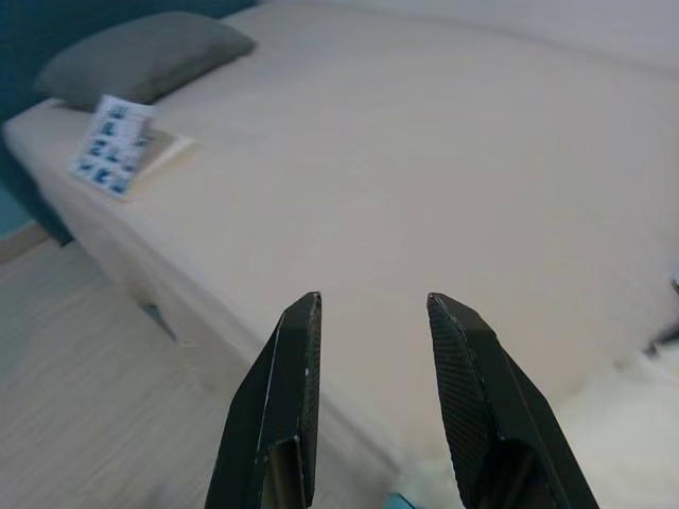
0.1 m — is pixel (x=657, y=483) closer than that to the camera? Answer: no
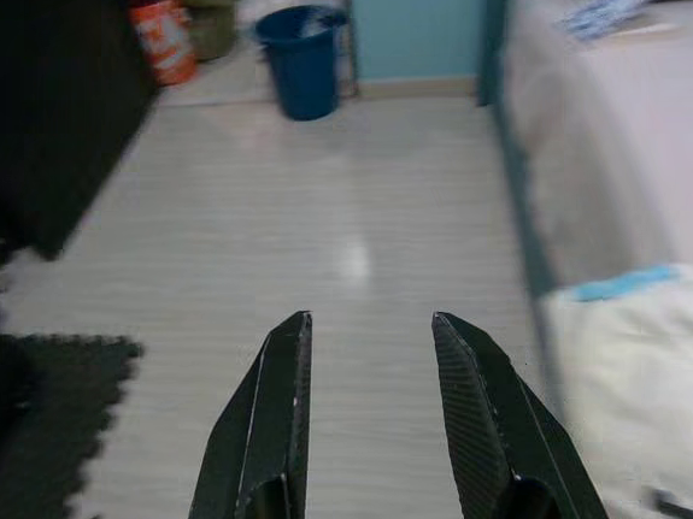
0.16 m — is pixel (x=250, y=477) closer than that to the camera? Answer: yes
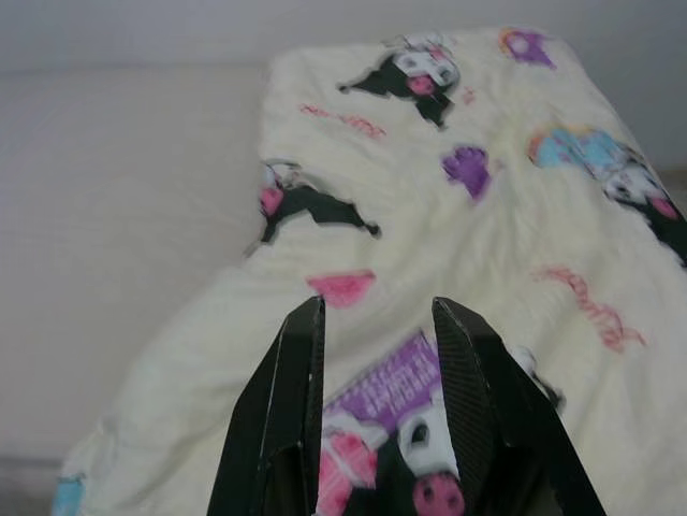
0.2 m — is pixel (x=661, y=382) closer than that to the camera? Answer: no
